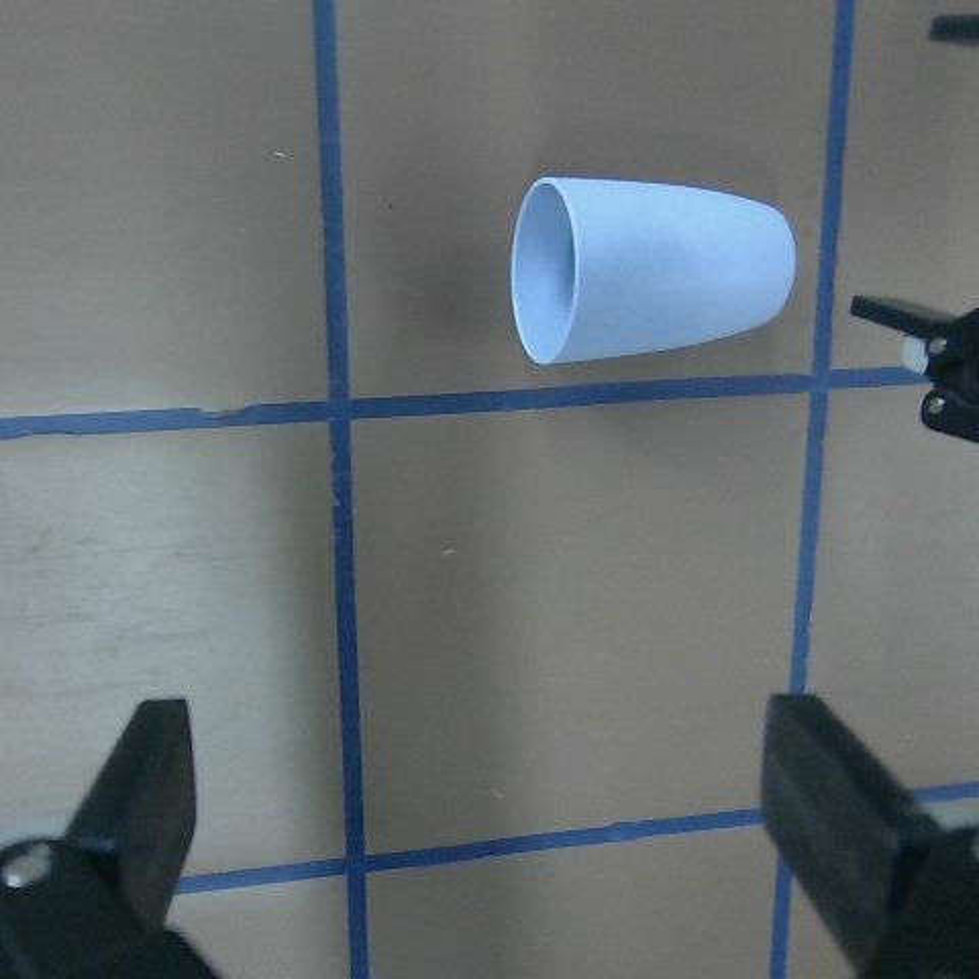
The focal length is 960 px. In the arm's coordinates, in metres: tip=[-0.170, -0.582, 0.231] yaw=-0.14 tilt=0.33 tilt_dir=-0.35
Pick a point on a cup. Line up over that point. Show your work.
Cup: pixel (625, 266)
Where the gripper would land: (242, 410)
Error right in the image ≈ 0.151 m
Error up in the image ≈ 0.061 m
Image right, in the arm's axes = (cos(yaw), sin(yaw)) = (cos(-0.14), sin(-0.14)) = (0.990, -0.140)
Image up, in the arm's axes = (-sin(yaw), cos(yaw)) = (0.140, 0.990)
Move = error right * image right + error up * image up = 0.151 * (0.990, -0.140) + 0.061 * (0.140, 0.990) = (0.158, 0.039) m
Target = tip + move = (-0.170, -0.582) + (0.158, 0.039) = (-0.012, -0.543) m
Distance to move = sqrt(0.158^2 + 0.039^2) = 0.163 m
Lined up before moving (within 0.02 m)? 0.163 >= 0.02, so no
